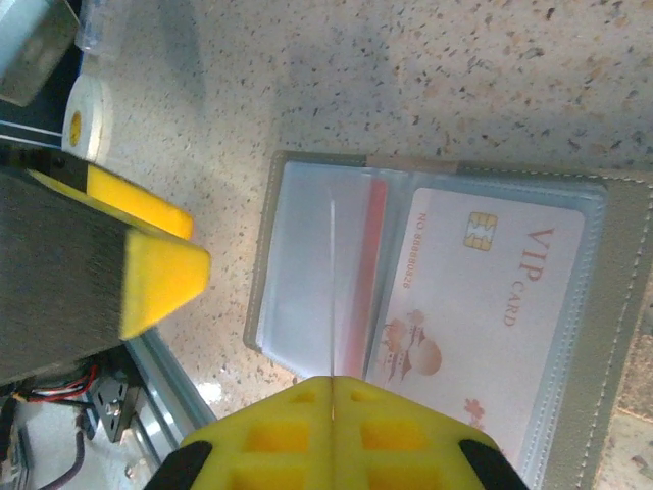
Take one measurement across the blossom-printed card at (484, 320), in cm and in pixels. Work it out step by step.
Real size ≈ 5.4 cm
Opposite edges: (390, 295), (551, 338)
Size in pixels = √((551 − 390)² + (338 − 295)²) = 167 px
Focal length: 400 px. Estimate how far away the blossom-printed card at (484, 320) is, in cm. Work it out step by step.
Distance = focal length × real size ÷ size in pixels = 400 × 5.4 ÷ 167 = 12.9 cm
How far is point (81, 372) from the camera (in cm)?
35.7
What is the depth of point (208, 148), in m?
0.27
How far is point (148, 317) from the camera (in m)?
0.13
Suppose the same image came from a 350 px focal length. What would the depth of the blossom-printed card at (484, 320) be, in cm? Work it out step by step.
Distance = focal length × real size ÷ size in pixels = 350 × 5.4 ÷ 167 = 11.3 cm
